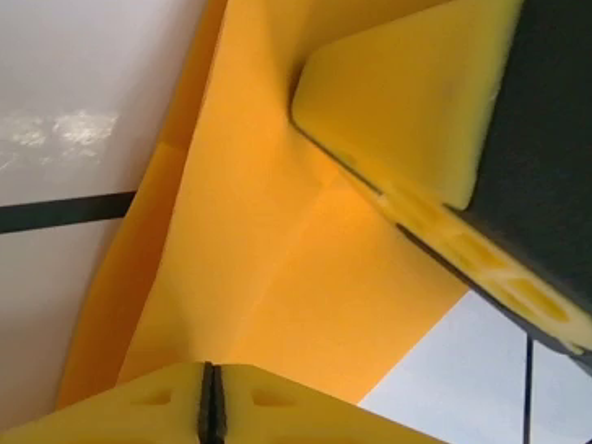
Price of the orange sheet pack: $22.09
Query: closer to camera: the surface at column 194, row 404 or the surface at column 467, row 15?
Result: The surface at column 194, row 404
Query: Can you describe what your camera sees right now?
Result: A thin, folded orange sheet lies on a shiny white surface crossed by dark lines. A yellow and black object sits over it at the upper right. Your yellow gripper fingers are visible at the bottom edge.
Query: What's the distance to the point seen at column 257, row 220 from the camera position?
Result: 0.119 m
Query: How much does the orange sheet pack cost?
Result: $22.09
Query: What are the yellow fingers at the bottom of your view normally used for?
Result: Gripping and holding objects
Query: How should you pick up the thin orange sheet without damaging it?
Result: Pinch it gently by an edge and lift slowly so it doesn't crease or tear.
